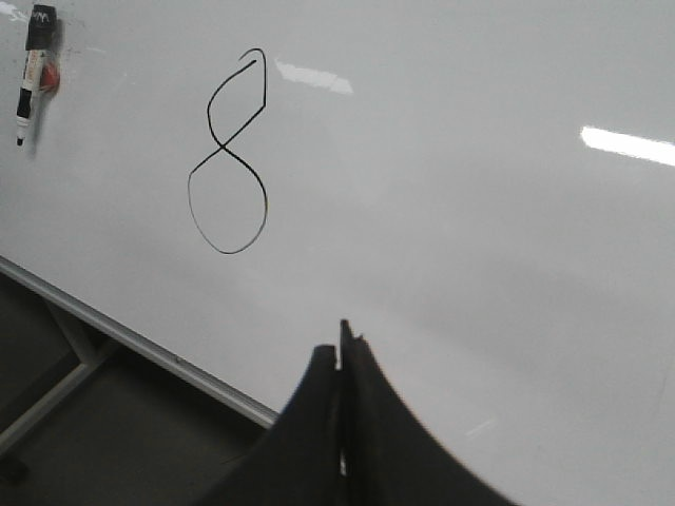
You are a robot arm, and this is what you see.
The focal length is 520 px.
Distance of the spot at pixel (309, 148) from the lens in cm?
Around 40.4 cm
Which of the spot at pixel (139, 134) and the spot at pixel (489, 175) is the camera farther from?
The spot at pixel (139, 134)
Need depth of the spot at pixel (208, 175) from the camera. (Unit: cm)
Around 45.7 cm
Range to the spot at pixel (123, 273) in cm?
Around 52.4 cm
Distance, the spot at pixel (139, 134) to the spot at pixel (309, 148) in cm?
Around 18.6 cm
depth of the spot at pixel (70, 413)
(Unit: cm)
Around 120.8 cm
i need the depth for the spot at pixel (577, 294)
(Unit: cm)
Around 32.3 cm
